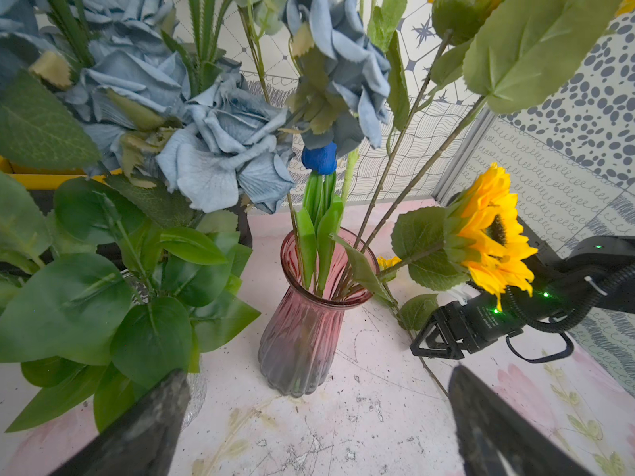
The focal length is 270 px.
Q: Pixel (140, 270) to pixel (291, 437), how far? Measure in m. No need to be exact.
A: 0.28 m
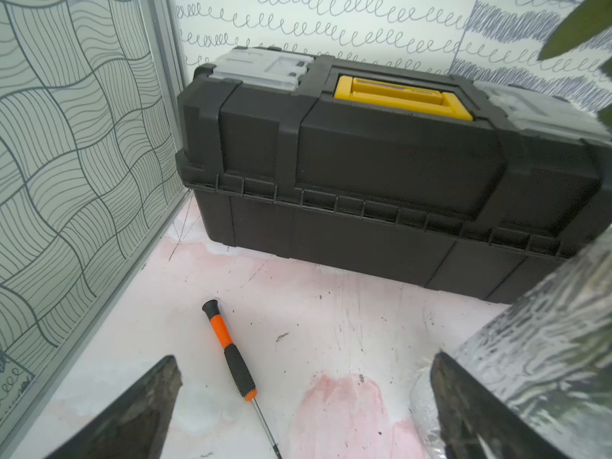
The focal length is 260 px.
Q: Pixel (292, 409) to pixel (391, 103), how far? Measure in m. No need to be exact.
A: 0.26 m
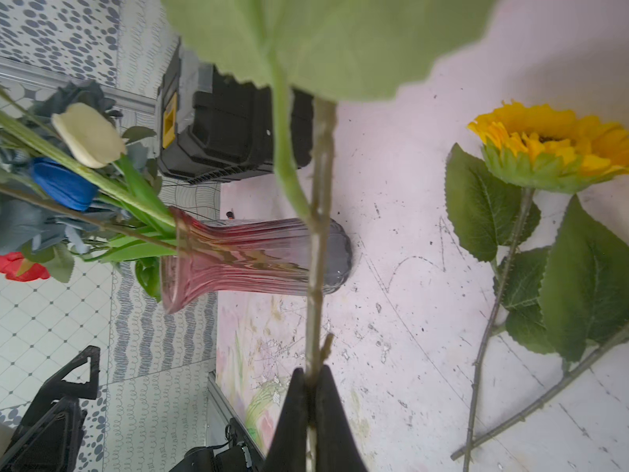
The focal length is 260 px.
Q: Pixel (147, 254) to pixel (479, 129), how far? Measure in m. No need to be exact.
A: 0.29 m
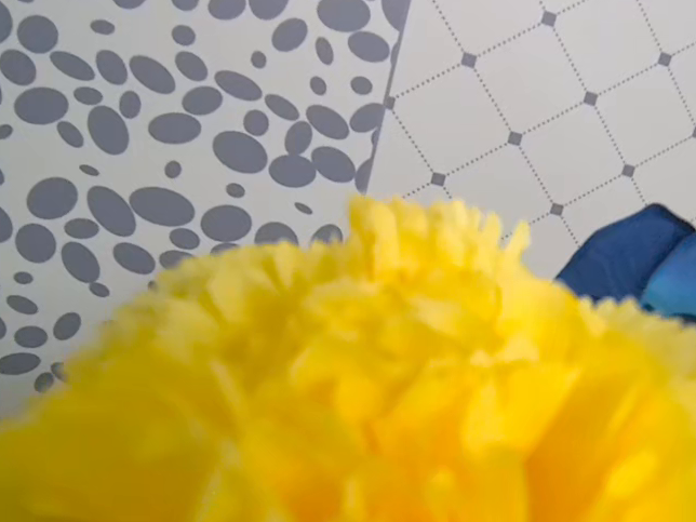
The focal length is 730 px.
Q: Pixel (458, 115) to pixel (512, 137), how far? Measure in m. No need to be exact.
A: 0.03 m
